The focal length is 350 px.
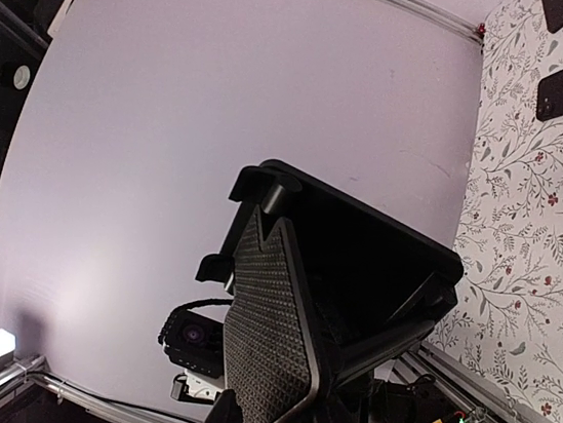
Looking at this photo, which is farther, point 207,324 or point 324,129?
point 324,129

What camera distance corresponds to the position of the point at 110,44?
0.627 metres

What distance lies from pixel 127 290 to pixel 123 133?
302 millimetres

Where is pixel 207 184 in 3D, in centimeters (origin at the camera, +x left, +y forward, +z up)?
(13.6, 63.4, 5.0)

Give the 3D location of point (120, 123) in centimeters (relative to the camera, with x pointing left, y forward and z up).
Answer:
(31.5, 62.4, 17.5)

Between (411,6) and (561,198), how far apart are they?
0.555m

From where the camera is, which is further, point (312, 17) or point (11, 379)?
point (312, 17)

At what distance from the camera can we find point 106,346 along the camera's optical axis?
1.980 feet

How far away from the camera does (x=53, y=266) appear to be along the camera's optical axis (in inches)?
23.67

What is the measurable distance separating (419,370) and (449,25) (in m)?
0.741

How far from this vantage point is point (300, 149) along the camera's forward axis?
0.650m

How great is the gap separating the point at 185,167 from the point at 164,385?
1.412 feet

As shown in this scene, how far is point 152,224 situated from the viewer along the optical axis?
622mm

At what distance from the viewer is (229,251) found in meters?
0.169

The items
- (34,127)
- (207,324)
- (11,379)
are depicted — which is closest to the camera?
(207,324)

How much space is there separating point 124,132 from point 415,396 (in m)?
0.672

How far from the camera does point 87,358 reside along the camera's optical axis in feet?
1.964

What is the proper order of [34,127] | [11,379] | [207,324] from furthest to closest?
[34,127] → [11,379] → [207,324]

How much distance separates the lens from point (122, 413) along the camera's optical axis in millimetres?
576

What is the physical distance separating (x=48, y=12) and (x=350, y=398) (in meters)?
2.676

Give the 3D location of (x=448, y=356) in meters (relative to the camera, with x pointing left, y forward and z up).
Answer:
(-0.266, 0.477, -0.227)

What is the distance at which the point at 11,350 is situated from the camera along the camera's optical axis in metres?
0.500

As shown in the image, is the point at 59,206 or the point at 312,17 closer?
the point at 59,206
